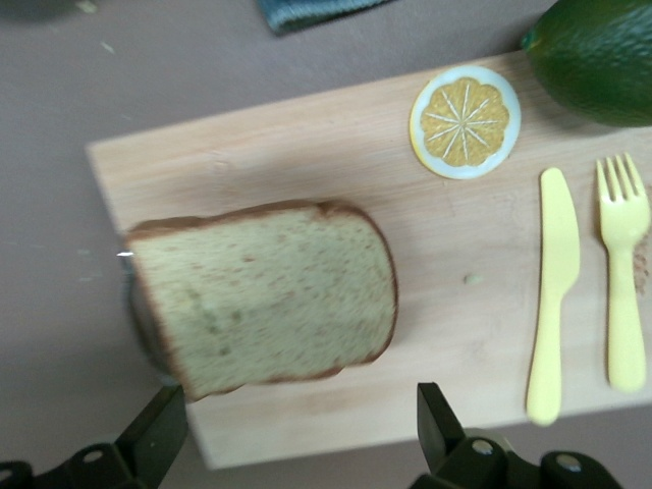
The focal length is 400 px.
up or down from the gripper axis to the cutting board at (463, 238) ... Up
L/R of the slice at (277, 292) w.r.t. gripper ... Left
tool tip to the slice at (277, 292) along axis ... 2.8 inches
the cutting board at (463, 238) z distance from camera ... 9.2 inches
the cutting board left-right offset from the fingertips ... Right 3.6 inches
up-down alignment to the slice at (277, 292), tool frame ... Up 1.0 inches
